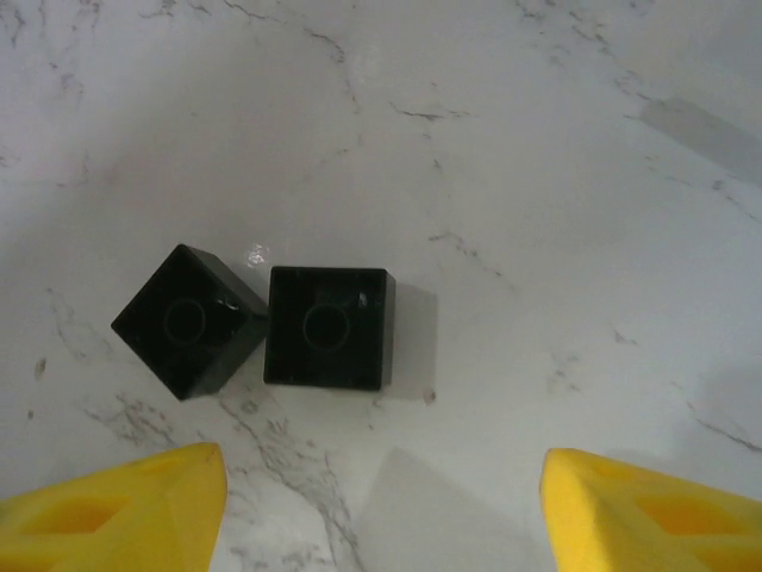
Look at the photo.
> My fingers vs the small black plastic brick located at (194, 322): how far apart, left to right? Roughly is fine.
Probably 5 cm left.
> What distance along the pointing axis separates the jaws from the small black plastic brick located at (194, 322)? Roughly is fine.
About 4 cm.
